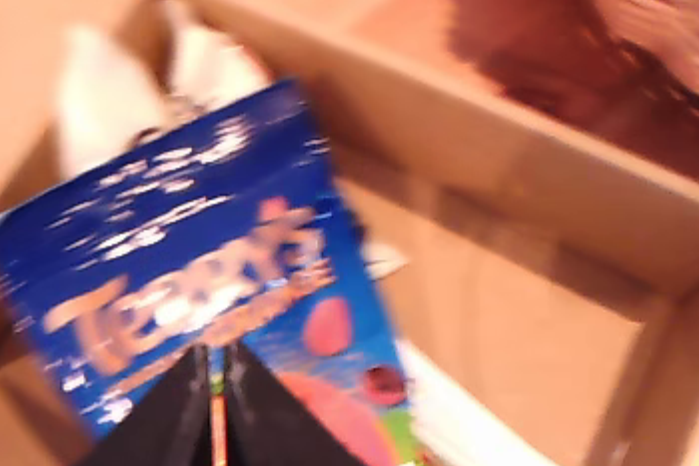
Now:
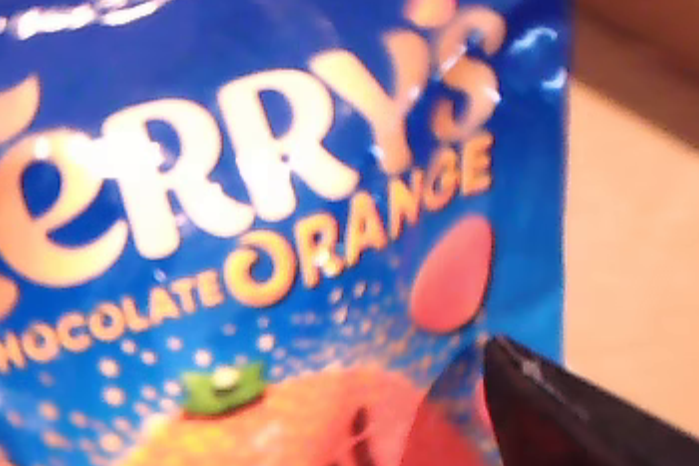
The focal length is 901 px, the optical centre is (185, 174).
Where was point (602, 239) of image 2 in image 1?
[488, 337]
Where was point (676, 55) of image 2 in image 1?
[531, 231]
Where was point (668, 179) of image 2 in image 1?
[528, 302]
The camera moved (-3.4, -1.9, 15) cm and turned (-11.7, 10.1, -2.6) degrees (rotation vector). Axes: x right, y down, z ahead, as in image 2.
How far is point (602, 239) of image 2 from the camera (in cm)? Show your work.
In image 1: (488, 337)
Lens distortion: small
With the camera's turn undone = (488, 337) rotated by (11.7, -10.1, 2.6) degrees = (312, 157)
Shift in x = 312 - 602 = -290 px
Pixels from centre = 312 - 185 = 127 px
Depth = (focal length * move right - pixels from centre * move ahead) / shift = (901 * (-3.4) - 127 * 15) / (-290) = (-3063.4 - 1905) / (-290) = -4968.4 / (-290) = 17.1 cm
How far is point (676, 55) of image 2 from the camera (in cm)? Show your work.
In image 1: (531, 231)
Lens distortion: small
With the camera's turn undone = (531, 231) rotated by (11.7, -10.1, 2.6) degrees = (361, 59)
Shift in x = 361 - 676 = -315 px
Pixels from centre = 361 - 185 = 176 px
Depth = (focal length * move right - pixels from centre * move ahead) / shift = (901 * (-3.4) - 176 * 15) / (-315) = (-3063.4 - 2640) / (-315) = -5703.4 / (-315) = 18.1 cm
